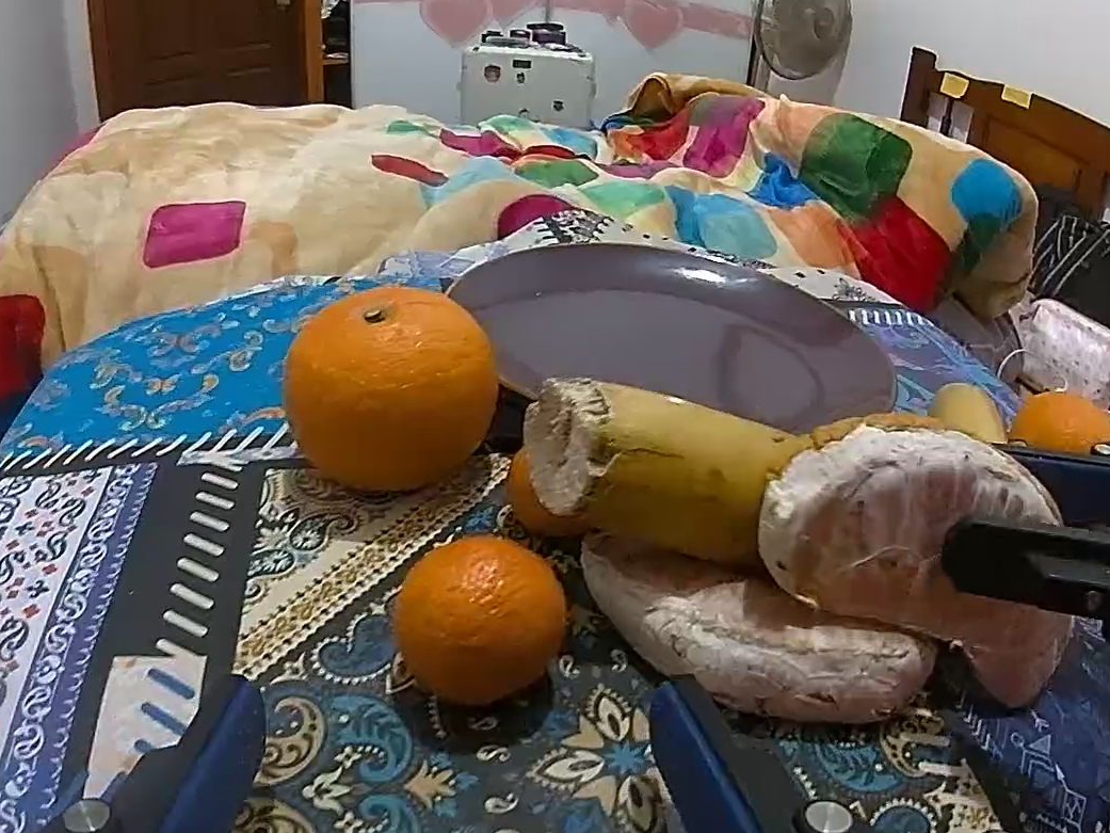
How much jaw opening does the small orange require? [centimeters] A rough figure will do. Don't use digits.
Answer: four centimetres
